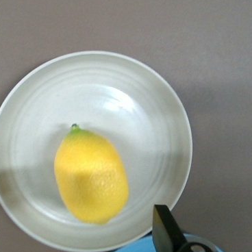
**Camera-to-plate at pixel [144, 101] range?**
262 mm.

**Camera-to-lemon at pixel [91, 175] range?**
214 mm.

**Would you mind estimating how wide the lemon at pixel [91, 175] is?**
58 mm.

**How long would the lemon at pixel [91, 175] be if I held it up to a ruler?**
90 mm.

